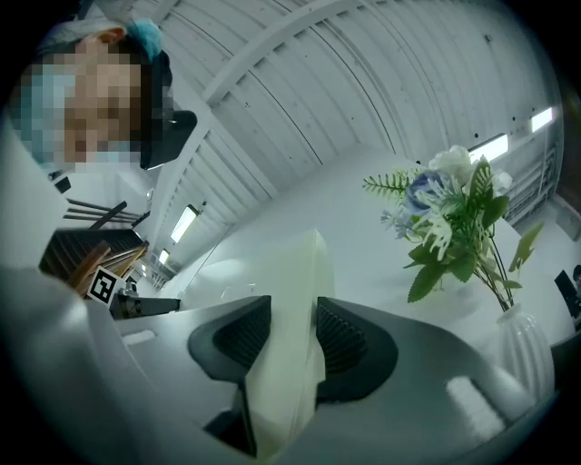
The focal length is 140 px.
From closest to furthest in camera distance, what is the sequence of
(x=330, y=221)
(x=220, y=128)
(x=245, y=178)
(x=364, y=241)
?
(x=364, y=241) → (x=330, y=221) → (x=220, y=128) → (x=245, y=178)

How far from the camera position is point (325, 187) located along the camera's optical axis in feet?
2.553

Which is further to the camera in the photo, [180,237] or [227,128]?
[180,237]

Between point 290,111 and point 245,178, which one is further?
point 245,178

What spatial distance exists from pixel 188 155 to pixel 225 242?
1.240 meters

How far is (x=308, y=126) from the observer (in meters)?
1.134

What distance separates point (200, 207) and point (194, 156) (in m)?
0.831

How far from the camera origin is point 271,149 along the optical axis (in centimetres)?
132.2

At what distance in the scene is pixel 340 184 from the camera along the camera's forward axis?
2.201 feet

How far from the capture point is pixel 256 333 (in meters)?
0.075

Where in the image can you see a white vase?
(526,354)

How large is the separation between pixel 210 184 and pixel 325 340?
215.2 cm

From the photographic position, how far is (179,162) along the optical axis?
52.22 inches

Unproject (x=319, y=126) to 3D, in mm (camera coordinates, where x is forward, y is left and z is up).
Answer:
(1119, -246, 993)

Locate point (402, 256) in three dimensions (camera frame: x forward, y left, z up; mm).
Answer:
(229, -218, -53)

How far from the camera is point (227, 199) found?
5.968ft

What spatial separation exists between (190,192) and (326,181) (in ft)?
6.972

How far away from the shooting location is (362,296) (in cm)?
22.9

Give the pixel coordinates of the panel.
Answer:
[277, 291]
